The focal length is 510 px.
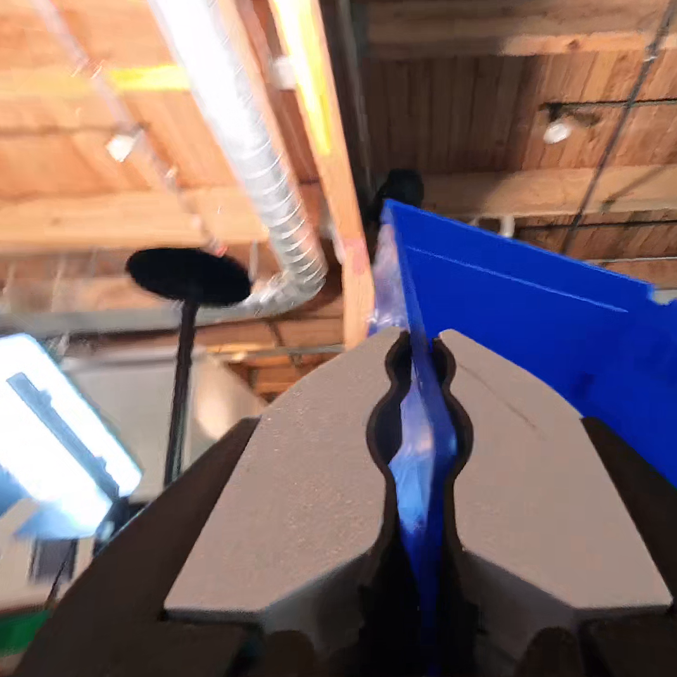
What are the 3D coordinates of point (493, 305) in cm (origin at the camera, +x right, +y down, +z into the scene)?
(11.1, -2.2, 34.1)

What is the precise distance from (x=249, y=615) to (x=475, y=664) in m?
0.04

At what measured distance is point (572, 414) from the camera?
0.09 meters

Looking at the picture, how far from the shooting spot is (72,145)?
142.75 inches

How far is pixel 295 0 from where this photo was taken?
77.73 inches

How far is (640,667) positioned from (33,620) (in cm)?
248.3

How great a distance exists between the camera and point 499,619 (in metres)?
0.07

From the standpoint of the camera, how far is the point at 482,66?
111.24 inches

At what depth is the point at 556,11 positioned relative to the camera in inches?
93.50

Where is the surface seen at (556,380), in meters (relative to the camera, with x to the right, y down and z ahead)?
(0.166, 0.032, 0.357)

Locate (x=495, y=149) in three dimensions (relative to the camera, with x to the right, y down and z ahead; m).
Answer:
(1.099, -1.260, 3.383)

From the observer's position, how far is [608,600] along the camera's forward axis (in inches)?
2.24

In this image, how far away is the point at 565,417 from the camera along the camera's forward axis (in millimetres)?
87

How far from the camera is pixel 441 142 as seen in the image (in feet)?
11.01
